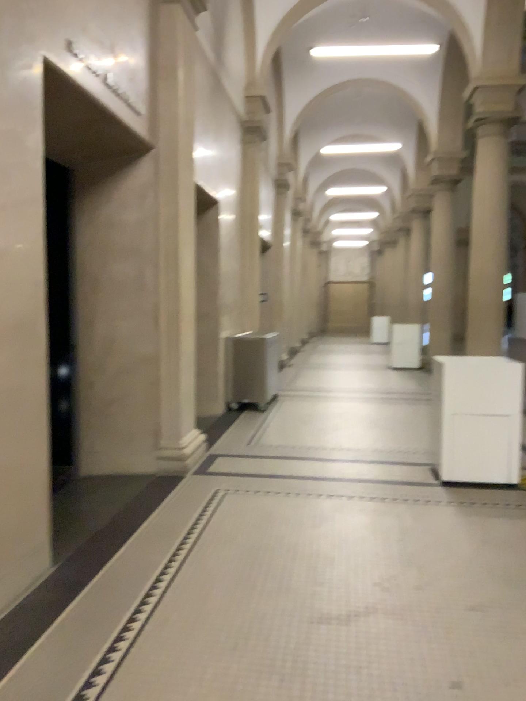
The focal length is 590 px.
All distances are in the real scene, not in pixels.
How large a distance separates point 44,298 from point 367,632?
2.29m

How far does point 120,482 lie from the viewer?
16.0ft

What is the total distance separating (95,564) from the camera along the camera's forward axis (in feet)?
10.9

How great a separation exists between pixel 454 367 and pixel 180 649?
9.59 ft

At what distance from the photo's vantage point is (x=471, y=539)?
3.69 m

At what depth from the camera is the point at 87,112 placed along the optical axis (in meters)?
3.82

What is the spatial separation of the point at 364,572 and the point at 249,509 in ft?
3.87

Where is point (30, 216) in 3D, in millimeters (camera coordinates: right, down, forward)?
(-1164, -658, 2930)

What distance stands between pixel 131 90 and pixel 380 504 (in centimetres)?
355

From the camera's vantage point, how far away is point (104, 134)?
13.8ft

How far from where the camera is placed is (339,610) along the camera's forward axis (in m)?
2.81

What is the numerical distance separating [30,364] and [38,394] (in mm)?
176

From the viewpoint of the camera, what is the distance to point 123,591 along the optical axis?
3002mm

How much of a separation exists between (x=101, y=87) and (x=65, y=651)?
126 inches

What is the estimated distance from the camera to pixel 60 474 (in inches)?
189

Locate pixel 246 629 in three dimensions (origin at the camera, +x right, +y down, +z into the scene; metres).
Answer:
(-0.08, 1.26, 2.65)

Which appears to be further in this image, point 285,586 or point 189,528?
point 189,528

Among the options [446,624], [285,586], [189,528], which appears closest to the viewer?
[446,624]

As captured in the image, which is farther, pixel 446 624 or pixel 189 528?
pixel 189 528

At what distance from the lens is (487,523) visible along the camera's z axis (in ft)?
13.0

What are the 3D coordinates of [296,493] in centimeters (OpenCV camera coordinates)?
(25, 112, 458)

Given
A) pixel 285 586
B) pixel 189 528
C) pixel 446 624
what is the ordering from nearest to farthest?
pixel 446 624
pixel 285 586
pixel 189 528

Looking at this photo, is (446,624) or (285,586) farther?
(285,586)
